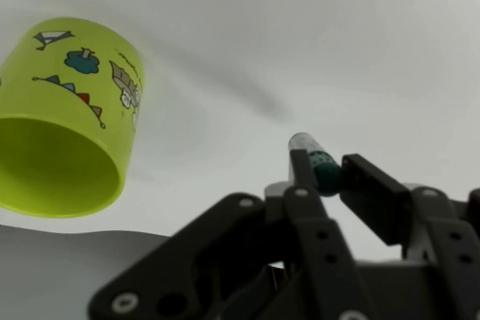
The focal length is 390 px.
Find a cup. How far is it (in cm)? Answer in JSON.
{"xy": [78, 86], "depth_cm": 20.7}
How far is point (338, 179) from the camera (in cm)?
16.7
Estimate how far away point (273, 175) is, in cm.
37.5
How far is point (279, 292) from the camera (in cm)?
8.9
